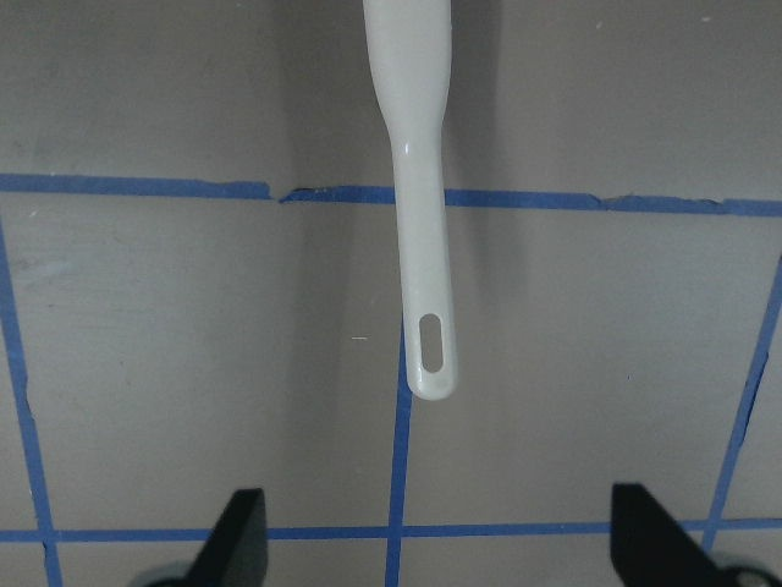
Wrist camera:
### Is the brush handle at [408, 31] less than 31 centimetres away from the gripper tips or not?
yes

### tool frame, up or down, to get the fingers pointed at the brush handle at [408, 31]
up

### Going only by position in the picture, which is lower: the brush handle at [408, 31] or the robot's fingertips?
the robot's fingertips

